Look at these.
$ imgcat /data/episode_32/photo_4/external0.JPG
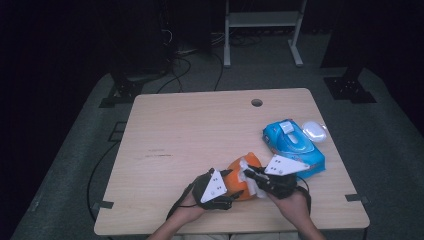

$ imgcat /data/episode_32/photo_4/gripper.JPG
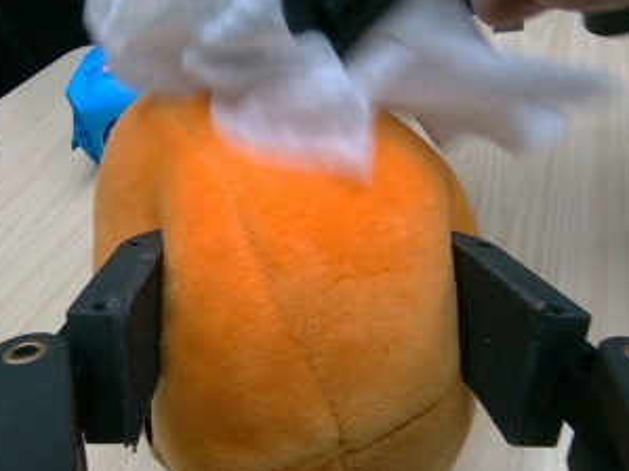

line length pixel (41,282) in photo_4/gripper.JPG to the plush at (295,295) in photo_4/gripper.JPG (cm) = 23.4
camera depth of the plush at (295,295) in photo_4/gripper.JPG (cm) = 7.6
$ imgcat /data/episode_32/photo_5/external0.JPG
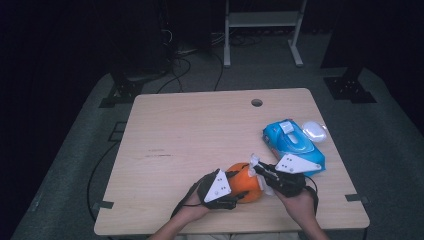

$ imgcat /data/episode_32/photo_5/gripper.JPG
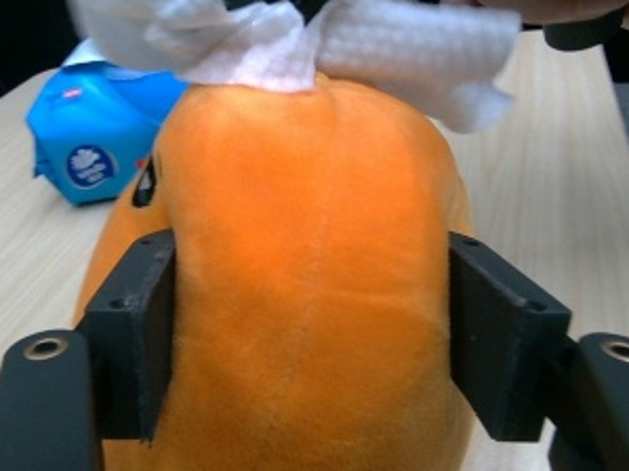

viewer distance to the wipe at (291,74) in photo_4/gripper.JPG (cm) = 10.2
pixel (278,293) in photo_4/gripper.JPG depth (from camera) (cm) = 7.5
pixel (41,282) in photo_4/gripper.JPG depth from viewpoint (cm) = 24.9
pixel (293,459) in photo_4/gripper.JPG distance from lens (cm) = 7.2
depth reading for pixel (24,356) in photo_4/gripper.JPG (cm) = 5.9
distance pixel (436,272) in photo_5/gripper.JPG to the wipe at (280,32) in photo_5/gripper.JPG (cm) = 6.9
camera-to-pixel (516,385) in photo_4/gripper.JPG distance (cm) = 7.4
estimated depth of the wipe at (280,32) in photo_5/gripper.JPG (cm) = 11.1
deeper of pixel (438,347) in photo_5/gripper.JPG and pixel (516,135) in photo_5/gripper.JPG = pixel (516,135) in photo_5/gripper.JPG
